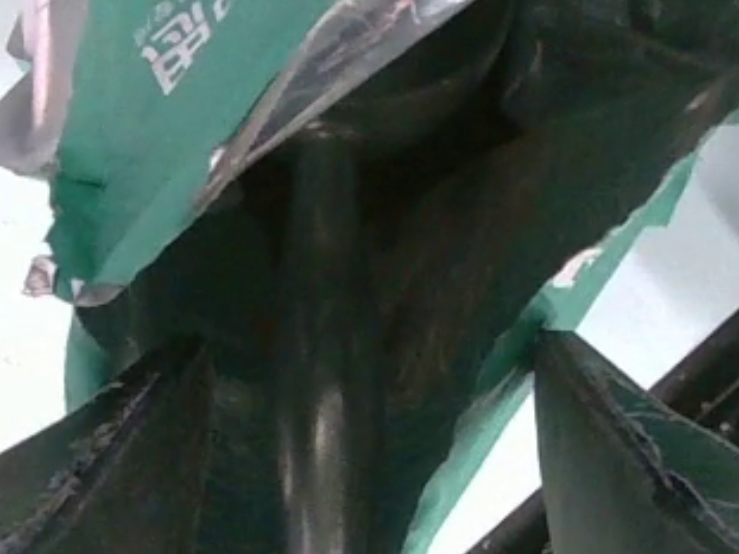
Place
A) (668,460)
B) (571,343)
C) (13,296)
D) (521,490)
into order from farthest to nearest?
1. (521,490)
2. (13,296)
3. (571,343)
4. (668,460)

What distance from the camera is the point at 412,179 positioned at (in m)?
0.160

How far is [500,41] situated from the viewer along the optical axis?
0.153 metres

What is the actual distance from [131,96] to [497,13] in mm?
56

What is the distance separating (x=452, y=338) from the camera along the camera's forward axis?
0.502 ft

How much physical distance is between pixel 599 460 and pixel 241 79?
59mm

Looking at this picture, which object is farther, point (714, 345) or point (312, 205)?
point (714, 345)

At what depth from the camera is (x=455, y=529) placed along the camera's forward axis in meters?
0.456

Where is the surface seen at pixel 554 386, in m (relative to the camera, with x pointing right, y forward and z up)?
(0.024, 0.131, -0.014)

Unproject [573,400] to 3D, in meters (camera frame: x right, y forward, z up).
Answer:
(0.024, 0.120, -0.014)

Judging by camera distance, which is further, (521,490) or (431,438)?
(521,490)

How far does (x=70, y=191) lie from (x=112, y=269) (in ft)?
0.074

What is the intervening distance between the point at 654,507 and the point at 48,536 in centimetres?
4.8

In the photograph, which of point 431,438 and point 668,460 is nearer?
point 668,460

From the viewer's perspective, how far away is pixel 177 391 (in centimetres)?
12.4

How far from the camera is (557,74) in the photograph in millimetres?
149

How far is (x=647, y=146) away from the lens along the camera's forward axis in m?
0.141

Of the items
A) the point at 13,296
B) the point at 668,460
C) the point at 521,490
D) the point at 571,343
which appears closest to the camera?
the point at 668,460

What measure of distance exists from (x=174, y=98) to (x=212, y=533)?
0.209 feet

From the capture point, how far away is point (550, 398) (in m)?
0.134

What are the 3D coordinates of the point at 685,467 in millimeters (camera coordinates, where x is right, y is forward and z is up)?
(29, 93, -17)

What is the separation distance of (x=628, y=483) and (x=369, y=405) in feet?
0.190

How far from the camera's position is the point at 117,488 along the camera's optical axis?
3.80 inches
